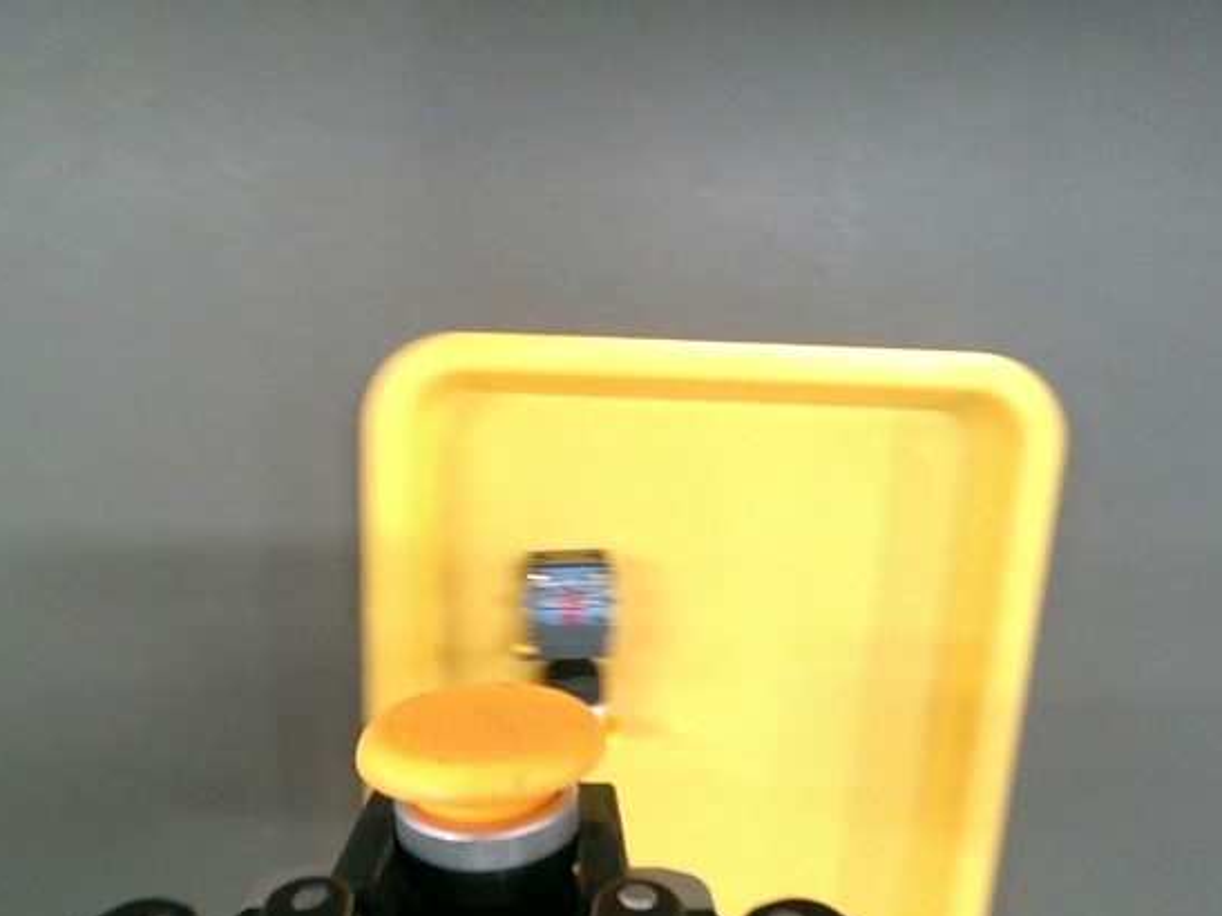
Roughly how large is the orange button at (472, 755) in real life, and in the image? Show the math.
True span ≈ 3.8 cm
Edges: (356, 755), (602, 755)
Span in pixels = 602 - 356 = 246 px
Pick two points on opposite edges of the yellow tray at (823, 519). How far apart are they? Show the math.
True span ≈ 26.8 cm
Edges: (366, 577), (1023, 684)
Span in pixels = sqrt((1023 - 366)^2 + (684 - 577)^2) = 666 px
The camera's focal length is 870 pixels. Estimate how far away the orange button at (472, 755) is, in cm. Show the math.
Depth = focal length * true span / span in pixels = 870 * 3.8 / 246 = 13.4 cm
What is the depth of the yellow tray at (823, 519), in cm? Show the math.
Depth = focal length * true span / span in pixels = 870 * 26.8 / 666 = 35.0 cm
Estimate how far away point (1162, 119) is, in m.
0.33
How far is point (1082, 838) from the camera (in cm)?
39.2
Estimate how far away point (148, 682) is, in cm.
38.7
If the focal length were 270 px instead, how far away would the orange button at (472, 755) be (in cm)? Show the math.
Depth = focal length * true span / span in pixels = 270 * 3.8 / 246 = 4.2 cm
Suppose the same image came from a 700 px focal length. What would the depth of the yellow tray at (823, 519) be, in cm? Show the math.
Depth = focal length * true span / span in pixels = 700 * 26.8 / 666 = 28.2 cm
